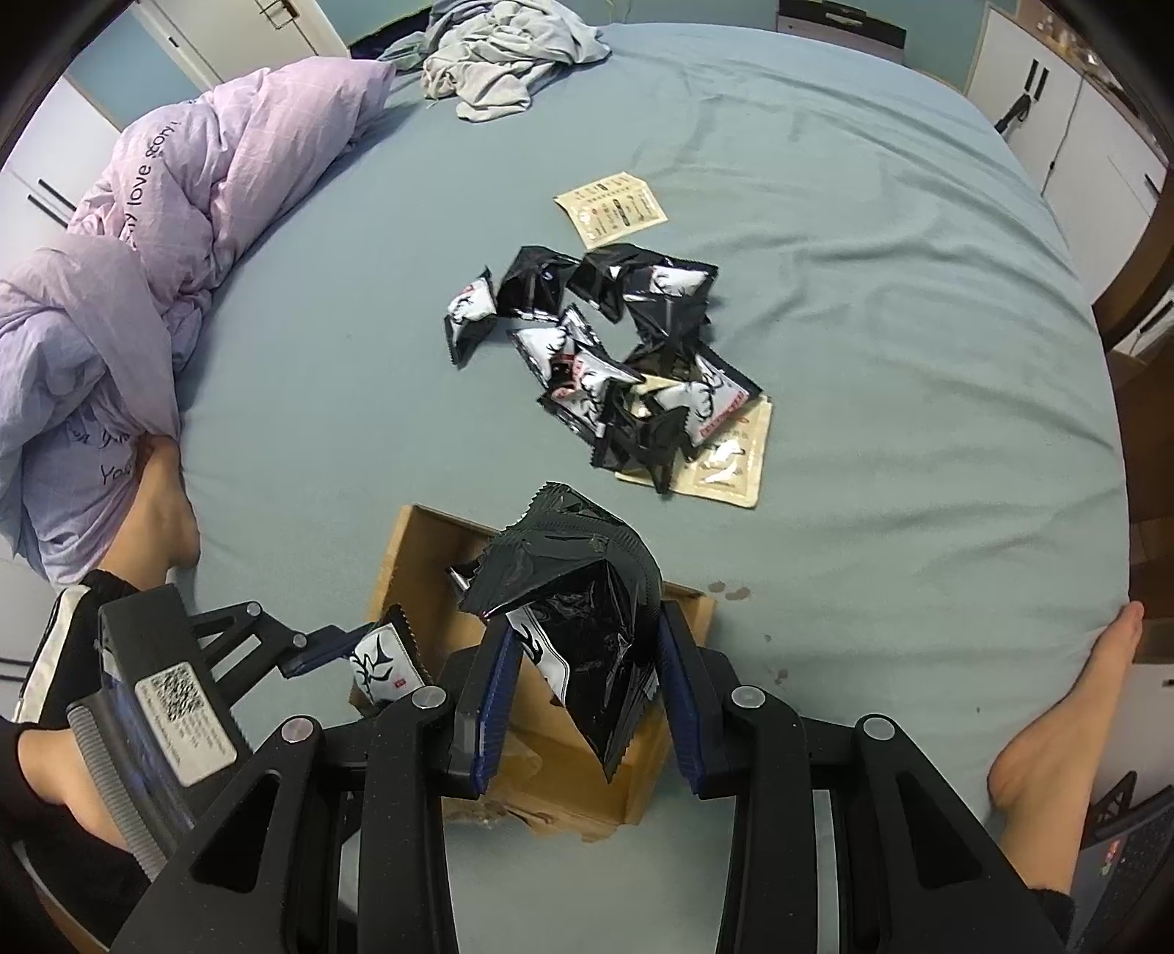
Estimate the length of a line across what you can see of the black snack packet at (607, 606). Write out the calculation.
True size ≈ 3.9 cm
Endpoints: (536, 668), (656, 564)
Size in the image = √((656 − 536)² + (668 − 564)²) = 159 px
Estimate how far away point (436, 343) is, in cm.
35.2
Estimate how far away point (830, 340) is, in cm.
28.9
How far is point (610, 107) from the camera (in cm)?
39.6
